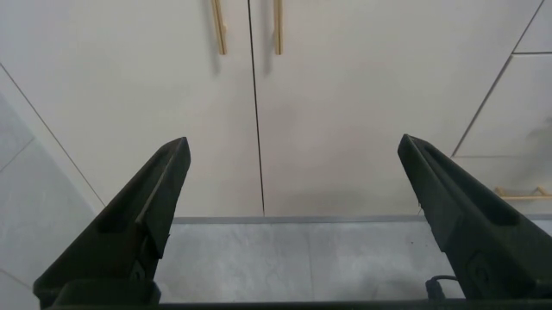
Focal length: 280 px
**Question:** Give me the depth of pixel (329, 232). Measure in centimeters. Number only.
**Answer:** 82.3

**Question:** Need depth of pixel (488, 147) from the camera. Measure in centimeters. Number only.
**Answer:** 56.6

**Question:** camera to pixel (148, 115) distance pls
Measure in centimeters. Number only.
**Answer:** 51.2

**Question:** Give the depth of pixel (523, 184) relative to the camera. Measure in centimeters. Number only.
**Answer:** 65.0

